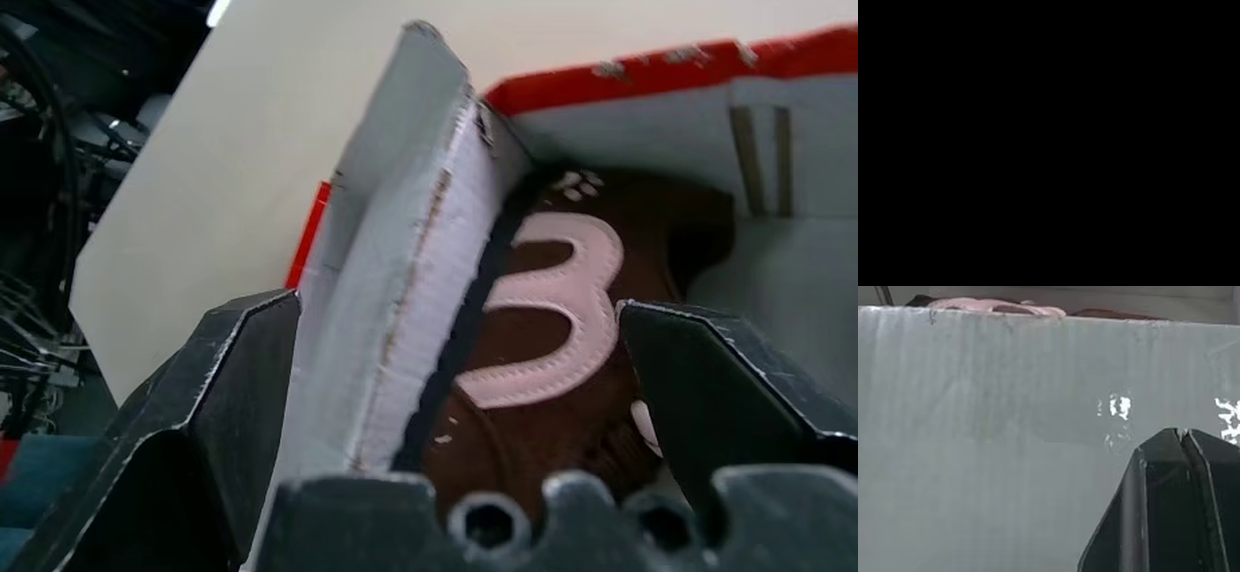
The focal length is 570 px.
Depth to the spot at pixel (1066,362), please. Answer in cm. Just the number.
13.1
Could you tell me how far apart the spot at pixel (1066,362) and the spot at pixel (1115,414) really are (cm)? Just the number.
1.7
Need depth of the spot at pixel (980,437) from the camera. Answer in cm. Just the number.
12.8
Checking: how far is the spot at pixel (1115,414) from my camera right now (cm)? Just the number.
12.7
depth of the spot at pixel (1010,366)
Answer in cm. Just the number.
13.2
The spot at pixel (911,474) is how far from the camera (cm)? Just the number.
12.9
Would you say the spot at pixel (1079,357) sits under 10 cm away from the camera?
No.
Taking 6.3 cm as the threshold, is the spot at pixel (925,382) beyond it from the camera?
Yes.
